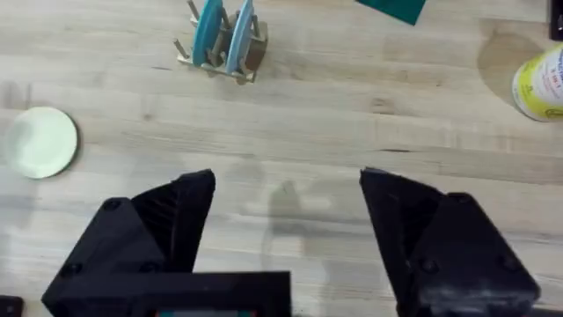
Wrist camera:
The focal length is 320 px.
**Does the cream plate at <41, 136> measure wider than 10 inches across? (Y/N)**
N

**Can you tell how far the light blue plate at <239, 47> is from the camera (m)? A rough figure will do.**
0.44 meters

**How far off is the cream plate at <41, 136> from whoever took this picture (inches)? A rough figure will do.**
20 inches

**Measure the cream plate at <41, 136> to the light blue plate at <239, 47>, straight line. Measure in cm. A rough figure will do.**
36 centimeters

